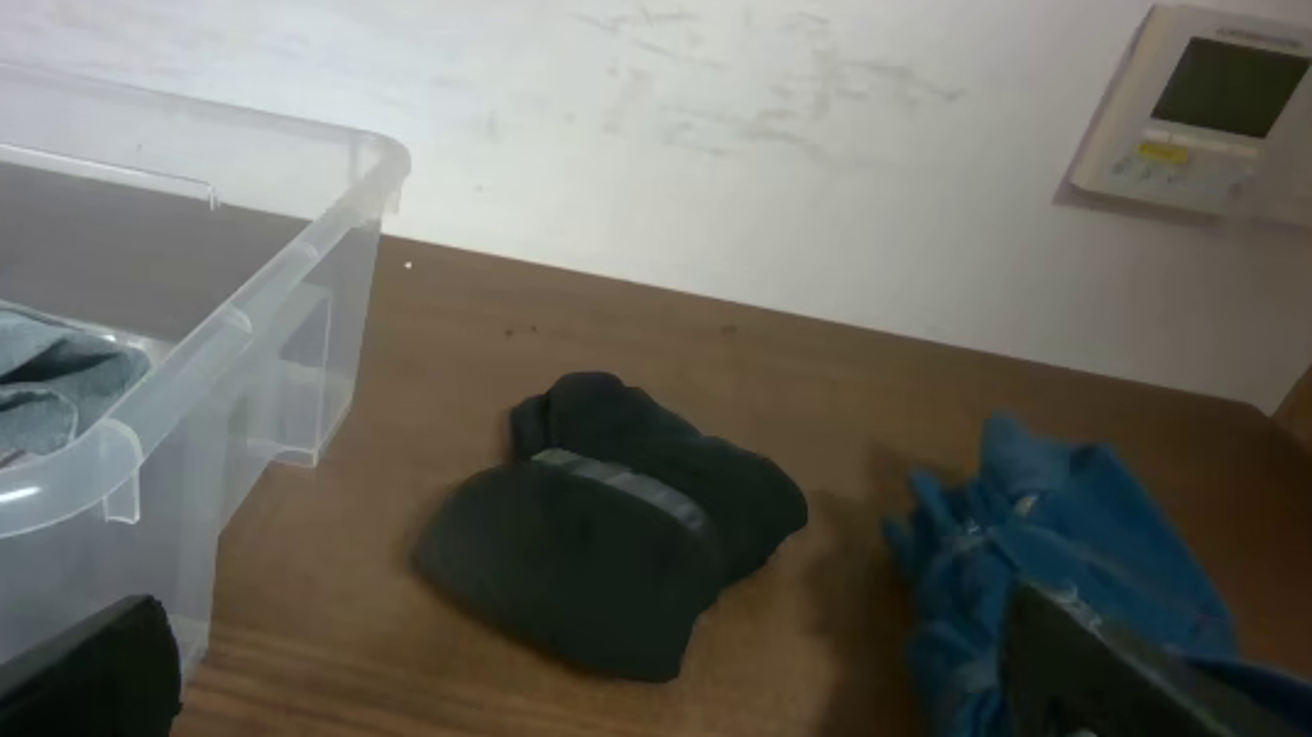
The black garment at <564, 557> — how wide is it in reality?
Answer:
10.0 cm
